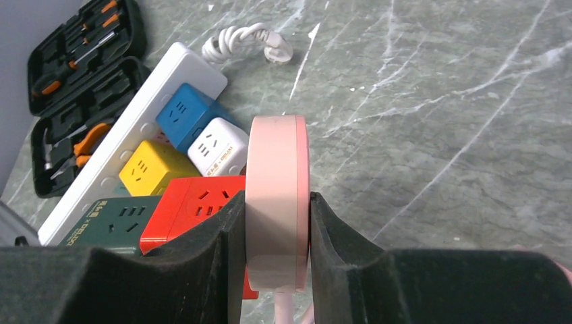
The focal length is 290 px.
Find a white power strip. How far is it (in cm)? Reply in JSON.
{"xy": [135, 135], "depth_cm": 33.8}
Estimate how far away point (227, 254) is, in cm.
9.3
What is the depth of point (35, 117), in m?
0.547
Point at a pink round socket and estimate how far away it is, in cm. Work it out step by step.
Location: (277, 155)
Edges: (277, 116), (277, 290)
Apparent size = 290 - 116 = 174 px
Physical size ≈ 8.6 cm
Distance from the camera = focal length * physical size / apparent size = 290 * 8.6 / 174 = 14.3 cm
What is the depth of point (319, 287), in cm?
9.9
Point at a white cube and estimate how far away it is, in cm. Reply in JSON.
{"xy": [218, 154], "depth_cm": 30.1}
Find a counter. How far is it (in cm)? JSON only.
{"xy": [438, 101], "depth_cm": 28.7}
